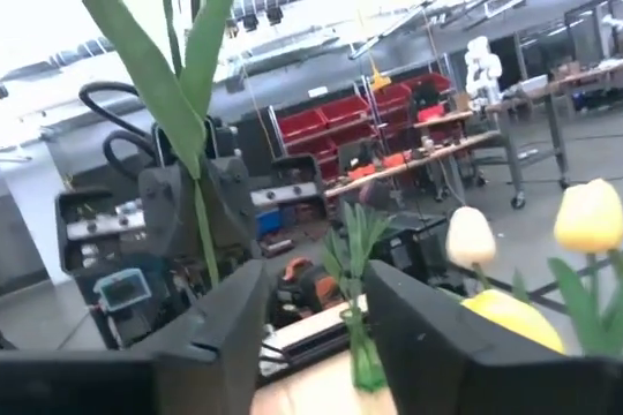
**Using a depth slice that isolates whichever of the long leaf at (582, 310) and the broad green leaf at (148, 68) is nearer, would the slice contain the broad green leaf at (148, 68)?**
yes

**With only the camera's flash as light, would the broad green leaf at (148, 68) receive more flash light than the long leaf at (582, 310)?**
yes

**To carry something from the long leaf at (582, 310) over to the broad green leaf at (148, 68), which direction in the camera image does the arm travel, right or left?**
left

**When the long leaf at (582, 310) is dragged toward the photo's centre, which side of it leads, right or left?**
left

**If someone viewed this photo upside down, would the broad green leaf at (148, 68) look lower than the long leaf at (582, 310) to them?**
yes

